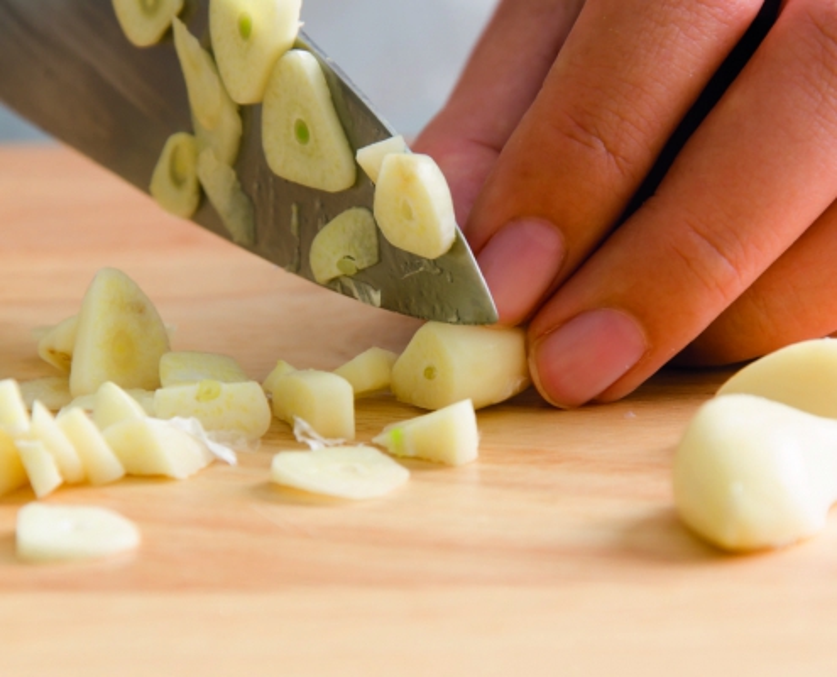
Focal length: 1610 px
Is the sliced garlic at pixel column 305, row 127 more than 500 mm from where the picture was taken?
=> no
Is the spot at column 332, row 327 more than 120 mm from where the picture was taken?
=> yes
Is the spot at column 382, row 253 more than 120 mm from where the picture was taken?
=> yes
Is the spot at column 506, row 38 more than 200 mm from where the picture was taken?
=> yes
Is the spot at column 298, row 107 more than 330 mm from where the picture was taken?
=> no
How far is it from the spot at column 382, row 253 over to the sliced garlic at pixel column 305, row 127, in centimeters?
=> 2.1 cm
